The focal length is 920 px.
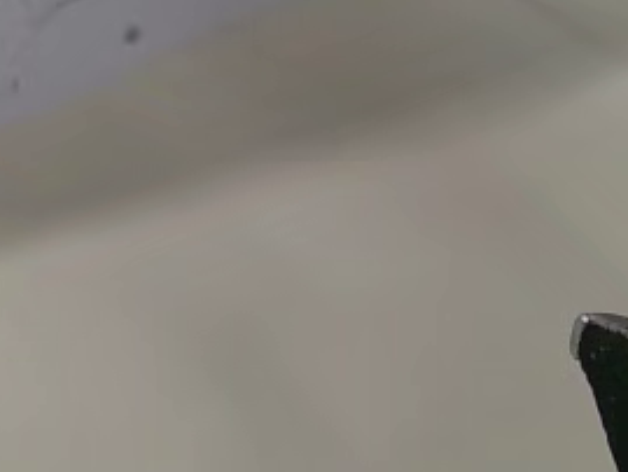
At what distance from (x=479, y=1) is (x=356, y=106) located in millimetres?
64

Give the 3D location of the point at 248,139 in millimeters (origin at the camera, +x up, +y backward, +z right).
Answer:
(27, -253, -18)

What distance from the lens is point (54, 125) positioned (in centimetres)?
25.1

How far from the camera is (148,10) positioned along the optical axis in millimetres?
254

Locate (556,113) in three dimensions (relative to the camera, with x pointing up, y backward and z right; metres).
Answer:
(0.034, -0.269, 0.067)

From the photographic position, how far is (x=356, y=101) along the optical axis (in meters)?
0.266

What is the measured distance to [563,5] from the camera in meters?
0.299

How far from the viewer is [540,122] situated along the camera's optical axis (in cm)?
26.6

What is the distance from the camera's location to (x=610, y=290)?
22.6 cm

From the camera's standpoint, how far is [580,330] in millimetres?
107

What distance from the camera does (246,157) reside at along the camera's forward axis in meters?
0.248

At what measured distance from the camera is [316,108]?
26.2 centimetres

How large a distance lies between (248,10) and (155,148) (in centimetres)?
5.9

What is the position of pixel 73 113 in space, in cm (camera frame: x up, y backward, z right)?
(3.5, -25.4, -6.8)
